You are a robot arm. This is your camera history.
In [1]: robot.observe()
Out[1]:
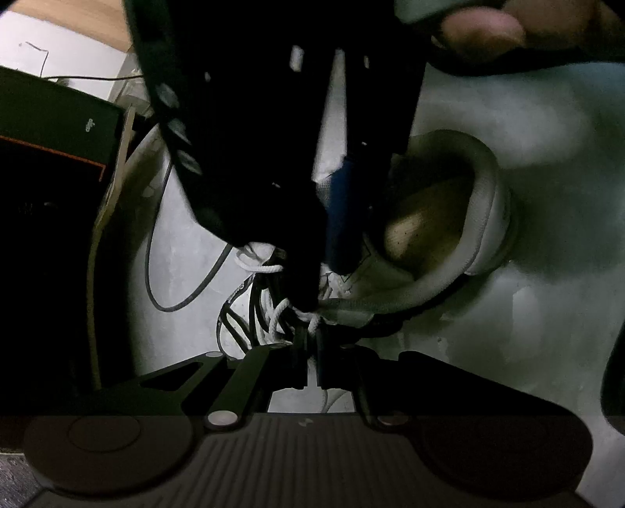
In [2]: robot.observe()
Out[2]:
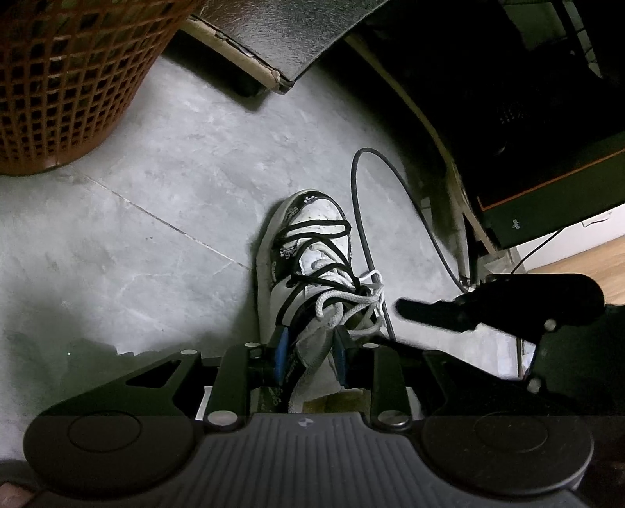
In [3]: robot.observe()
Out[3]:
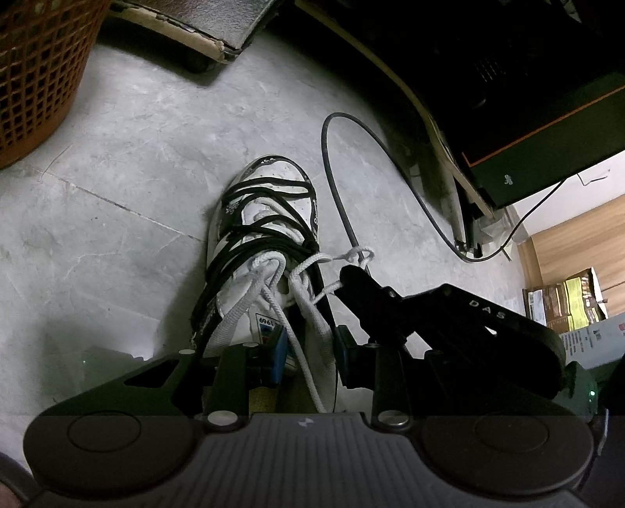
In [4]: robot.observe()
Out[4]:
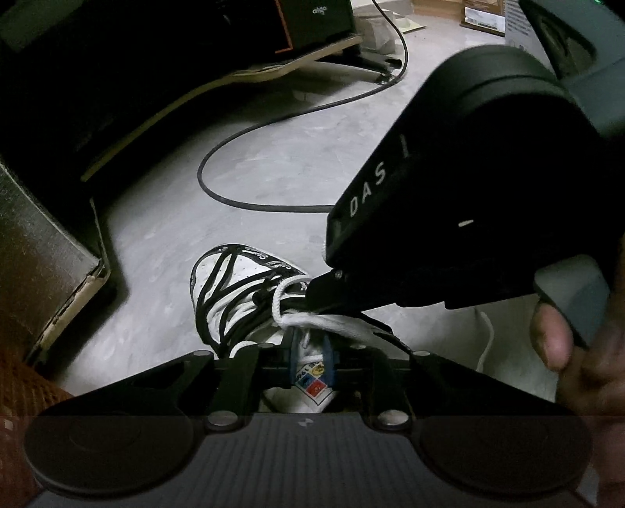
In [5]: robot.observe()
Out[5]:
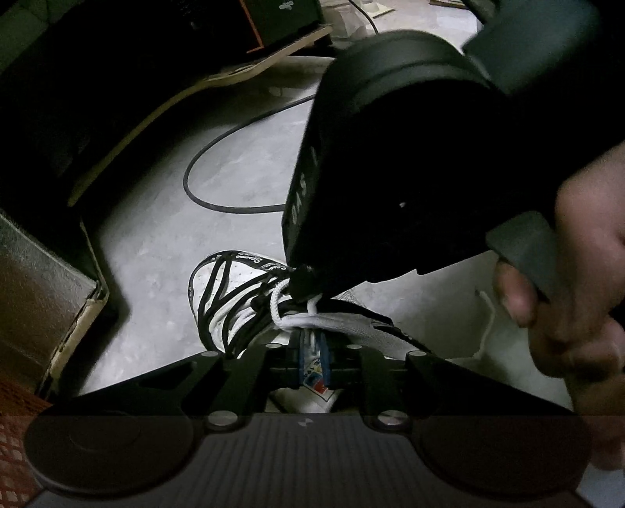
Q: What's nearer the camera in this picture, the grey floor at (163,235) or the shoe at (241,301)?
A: The shoe.
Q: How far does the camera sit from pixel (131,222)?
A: 0.461 m.
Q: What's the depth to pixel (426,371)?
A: 0.076 m.
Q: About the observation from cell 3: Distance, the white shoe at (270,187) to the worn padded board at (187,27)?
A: 0.220 m.
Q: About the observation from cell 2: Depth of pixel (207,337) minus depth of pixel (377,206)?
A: -0.252 m.
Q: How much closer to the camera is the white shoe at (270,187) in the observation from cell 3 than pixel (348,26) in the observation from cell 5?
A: 0.332 m.
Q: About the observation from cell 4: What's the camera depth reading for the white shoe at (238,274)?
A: 0.245 m.
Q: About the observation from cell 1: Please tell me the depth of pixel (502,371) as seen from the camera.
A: 0.177 m.
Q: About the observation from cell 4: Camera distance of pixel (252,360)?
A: 0.090 m.
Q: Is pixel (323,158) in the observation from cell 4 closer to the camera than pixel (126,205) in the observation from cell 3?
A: No.
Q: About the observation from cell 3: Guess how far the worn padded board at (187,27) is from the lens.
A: 0.221 m.
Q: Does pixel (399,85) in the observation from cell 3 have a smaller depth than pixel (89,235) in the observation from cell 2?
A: No.
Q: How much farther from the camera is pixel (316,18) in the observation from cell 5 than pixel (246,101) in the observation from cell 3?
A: 0.073 m.
